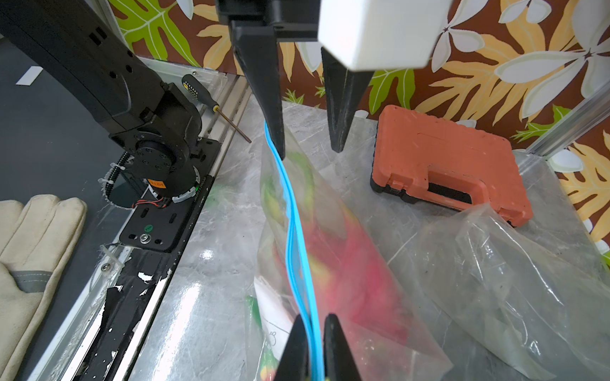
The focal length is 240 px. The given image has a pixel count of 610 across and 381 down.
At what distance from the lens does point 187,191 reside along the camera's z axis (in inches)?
14.65

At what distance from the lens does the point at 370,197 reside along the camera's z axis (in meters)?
0.429

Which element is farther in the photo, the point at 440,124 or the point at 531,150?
the point at 531,150

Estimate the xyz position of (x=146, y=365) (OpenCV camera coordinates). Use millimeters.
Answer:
(-177, 182, 271)

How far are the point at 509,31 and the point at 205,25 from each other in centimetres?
57.8

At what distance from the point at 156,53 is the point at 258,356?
61.0 centimetres

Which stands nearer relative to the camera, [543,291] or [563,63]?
[543,291]

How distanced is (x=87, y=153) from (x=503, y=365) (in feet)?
2.254

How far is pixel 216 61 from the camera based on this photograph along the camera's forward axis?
1.800ft

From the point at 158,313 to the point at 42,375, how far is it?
10.9 cm

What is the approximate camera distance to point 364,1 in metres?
0.061

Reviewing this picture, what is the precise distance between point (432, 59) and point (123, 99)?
1.713 feet

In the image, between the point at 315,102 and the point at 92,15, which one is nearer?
the point at 92,15

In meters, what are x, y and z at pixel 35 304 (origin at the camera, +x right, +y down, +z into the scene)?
(-0.299, 0.118, 0.275)

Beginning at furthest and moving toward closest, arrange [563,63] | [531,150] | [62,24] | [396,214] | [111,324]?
1. [531,150]
2. [563,63]
3. [396,214]
4. [111,324]
5. [62,24]

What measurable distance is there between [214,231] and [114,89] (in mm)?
200

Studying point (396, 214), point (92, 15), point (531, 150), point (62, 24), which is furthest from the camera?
point (531, 150)

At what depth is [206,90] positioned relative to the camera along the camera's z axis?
0.493 metres

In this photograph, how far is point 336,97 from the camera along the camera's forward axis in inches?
7.29

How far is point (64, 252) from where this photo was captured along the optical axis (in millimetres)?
311

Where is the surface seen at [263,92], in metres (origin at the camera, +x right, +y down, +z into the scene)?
(-0.024, -0.054, 0.143)

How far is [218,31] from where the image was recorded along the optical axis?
49.5 cm

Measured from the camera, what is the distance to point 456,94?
20.64 inches
